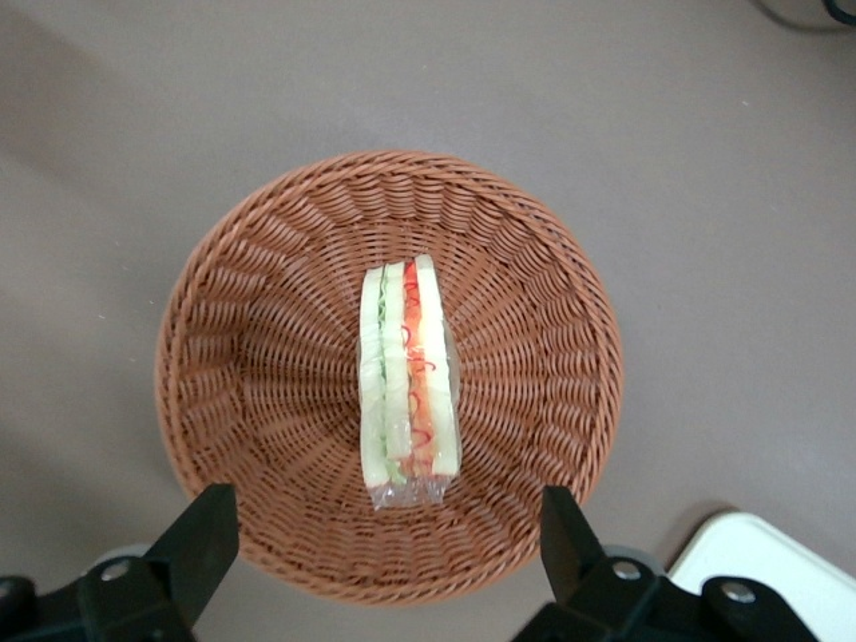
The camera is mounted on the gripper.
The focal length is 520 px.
Q1. I'd like to know the width of the basket seen at column 201, row 363. Answer in mm. Leave out the unit.
A1. 291

Q2. What's the spatial distance between the tray seen at column 777, row 563 and the basket seen at column 201, row 363? Answer in mm. Leave out the unit.
A2. 463

Q3. I want to know how far the sandwich seen at column 408, row 388 is from the camera. Answer in mm. Leave out the unit.
A3. 276

